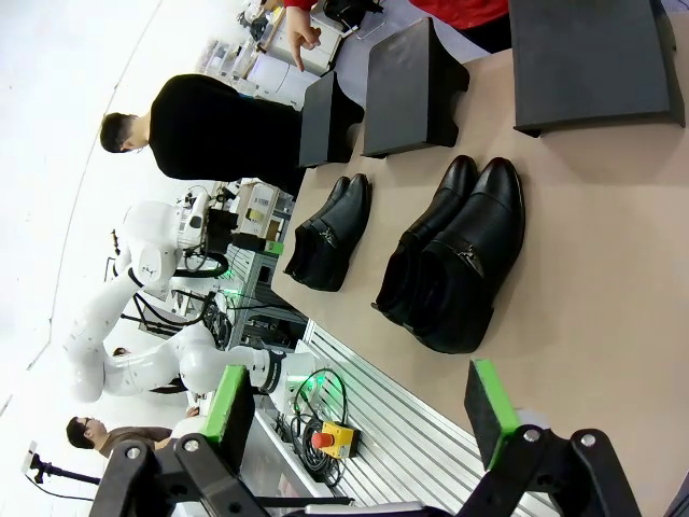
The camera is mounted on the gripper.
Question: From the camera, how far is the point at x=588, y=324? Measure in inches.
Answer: I'd say 14.2 inches.

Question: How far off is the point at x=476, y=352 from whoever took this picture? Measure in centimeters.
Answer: Its depth is about 48.8 centimeters.

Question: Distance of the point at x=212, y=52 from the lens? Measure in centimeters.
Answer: About 388.9 centimeters.

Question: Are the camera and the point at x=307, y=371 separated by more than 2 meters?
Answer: No.

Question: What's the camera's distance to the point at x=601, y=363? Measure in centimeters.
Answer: 33.5 centimeters from the camera.

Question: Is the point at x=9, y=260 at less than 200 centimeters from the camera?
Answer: No.

